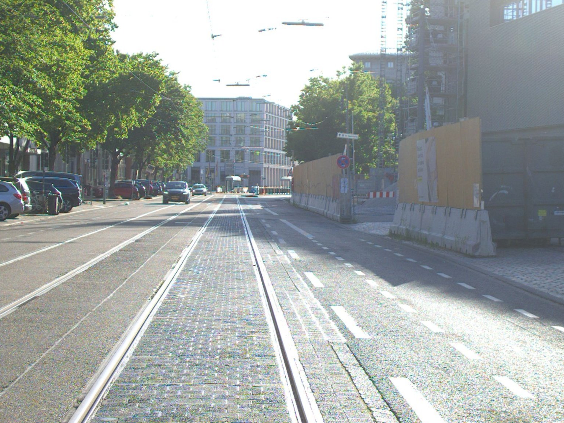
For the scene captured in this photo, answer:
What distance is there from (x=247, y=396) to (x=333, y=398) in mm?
628

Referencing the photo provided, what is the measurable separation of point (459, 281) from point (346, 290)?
283cm

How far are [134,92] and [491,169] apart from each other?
41.5 metres

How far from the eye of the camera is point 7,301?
1508 cm

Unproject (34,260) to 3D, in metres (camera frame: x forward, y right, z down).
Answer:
(22.46, -4.43, 0.87)

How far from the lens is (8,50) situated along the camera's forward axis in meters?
43.8

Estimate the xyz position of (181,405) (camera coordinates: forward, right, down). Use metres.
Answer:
(8.54, -0.68, 1.31)

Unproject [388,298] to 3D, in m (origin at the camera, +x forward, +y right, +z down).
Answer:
(17.01, 1.44, 1.17)

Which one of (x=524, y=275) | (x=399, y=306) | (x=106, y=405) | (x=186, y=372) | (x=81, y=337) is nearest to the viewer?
(x=106, y=405)

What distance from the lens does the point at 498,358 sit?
1141cm

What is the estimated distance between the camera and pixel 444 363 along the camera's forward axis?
427 inches

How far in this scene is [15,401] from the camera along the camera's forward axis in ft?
27.7

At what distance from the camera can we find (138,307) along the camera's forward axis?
48.2ft

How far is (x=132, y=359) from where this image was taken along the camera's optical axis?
10774mm

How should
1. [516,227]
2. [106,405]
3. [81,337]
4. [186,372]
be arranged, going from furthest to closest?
[516,227]
[81,337]
[186,372]
[106,405]

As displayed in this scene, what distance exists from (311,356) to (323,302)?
5073 mm

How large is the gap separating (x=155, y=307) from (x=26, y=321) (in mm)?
2064

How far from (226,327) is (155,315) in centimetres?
136

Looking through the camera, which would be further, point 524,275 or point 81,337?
point 524,275

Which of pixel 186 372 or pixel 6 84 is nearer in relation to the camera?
pixel 186 372

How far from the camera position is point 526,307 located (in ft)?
53.8

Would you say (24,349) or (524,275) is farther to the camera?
(524,275)

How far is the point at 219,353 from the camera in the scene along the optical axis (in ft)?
36.2
